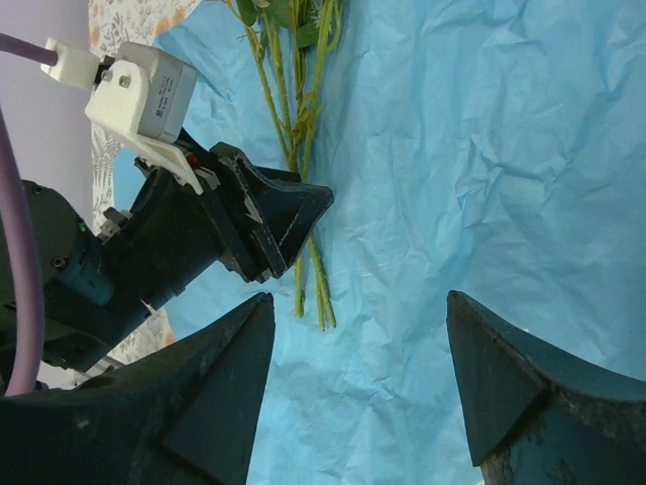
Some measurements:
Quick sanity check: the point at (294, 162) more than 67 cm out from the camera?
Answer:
No
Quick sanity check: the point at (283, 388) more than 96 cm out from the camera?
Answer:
No
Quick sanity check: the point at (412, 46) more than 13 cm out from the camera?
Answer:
Yes
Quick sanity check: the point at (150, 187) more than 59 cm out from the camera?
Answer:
No
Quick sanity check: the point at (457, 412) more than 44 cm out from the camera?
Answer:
No
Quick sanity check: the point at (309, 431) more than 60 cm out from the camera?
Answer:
No
